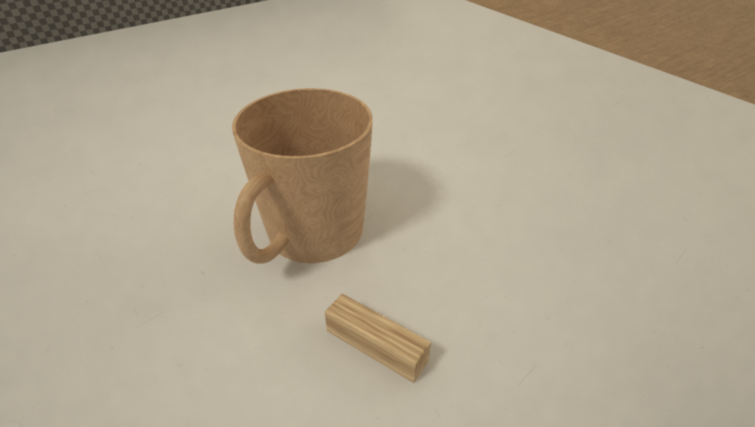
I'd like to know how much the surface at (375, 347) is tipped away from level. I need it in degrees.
about 90°
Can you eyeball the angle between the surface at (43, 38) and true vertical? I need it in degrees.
about 1°
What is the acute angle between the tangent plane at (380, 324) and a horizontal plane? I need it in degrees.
about 0°
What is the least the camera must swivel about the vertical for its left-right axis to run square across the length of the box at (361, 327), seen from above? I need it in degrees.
about 56°
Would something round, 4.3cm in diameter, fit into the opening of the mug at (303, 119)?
yes
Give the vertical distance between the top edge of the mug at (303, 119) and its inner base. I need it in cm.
about 9.1cm
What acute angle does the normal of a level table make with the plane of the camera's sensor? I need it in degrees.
about 40°
